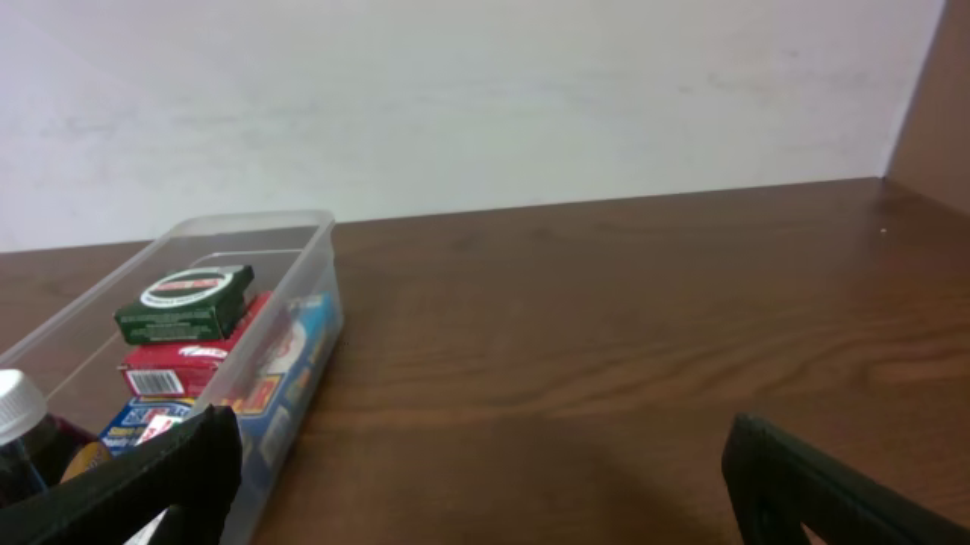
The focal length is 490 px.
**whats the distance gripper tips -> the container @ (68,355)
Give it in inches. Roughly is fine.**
12

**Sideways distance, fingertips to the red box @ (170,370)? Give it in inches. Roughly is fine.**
left: 8

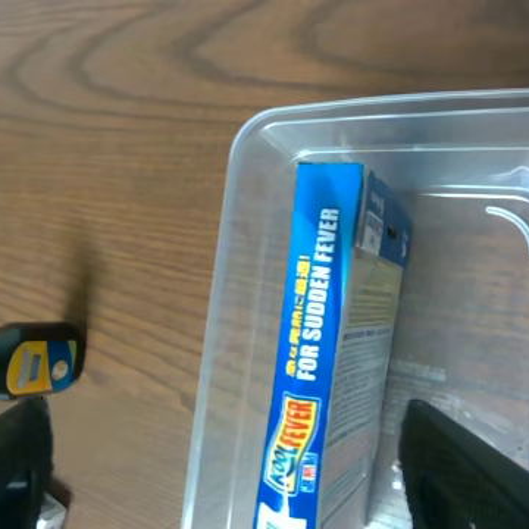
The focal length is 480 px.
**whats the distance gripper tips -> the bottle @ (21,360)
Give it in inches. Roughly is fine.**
10

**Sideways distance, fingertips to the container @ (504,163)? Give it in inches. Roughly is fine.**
right: 4

